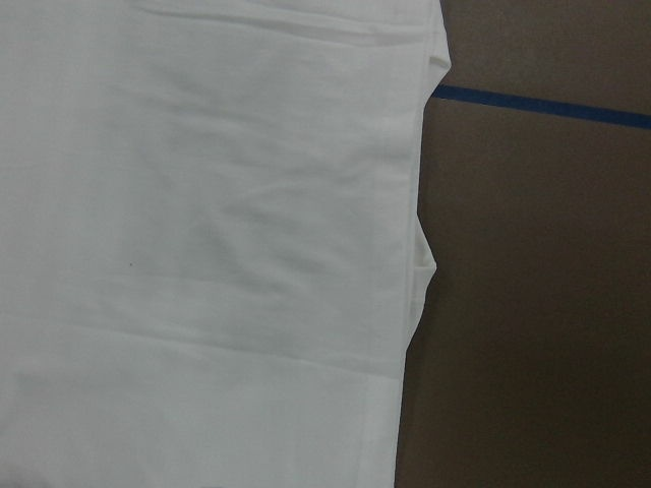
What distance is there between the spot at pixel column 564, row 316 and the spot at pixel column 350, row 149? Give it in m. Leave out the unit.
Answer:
0.180
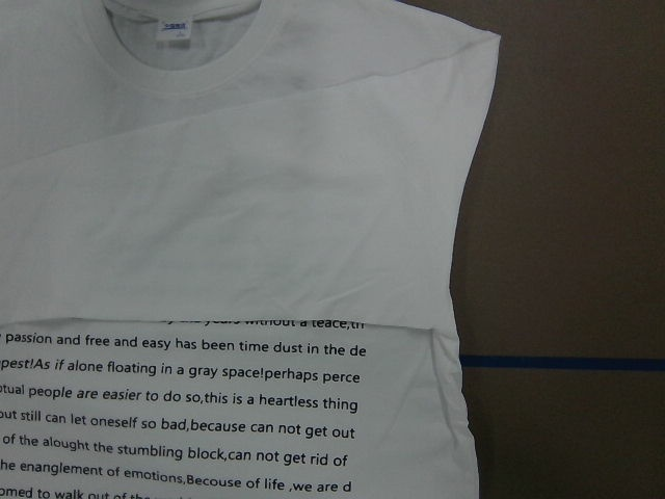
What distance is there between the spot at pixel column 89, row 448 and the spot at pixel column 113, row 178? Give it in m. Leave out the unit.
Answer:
0.233
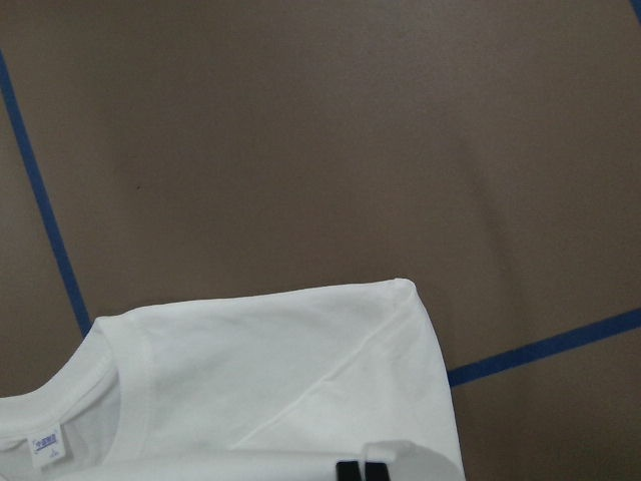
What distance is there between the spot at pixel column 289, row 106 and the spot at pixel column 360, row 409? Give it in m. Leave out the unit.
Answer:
0.194
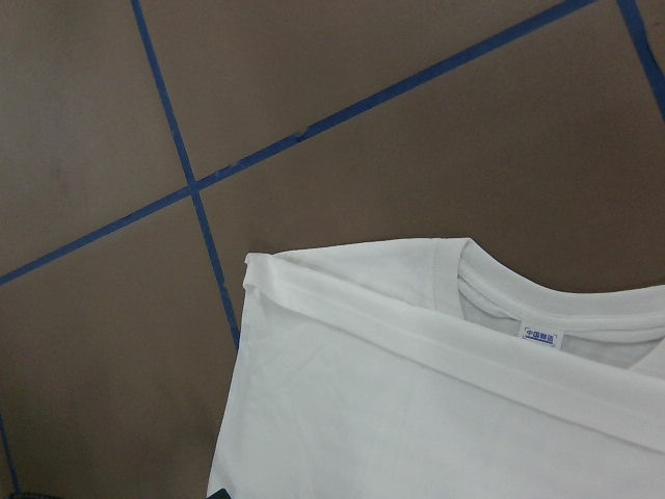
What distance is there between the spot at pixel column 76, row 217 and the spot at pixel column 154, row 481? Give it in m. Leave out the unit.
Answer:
0.301
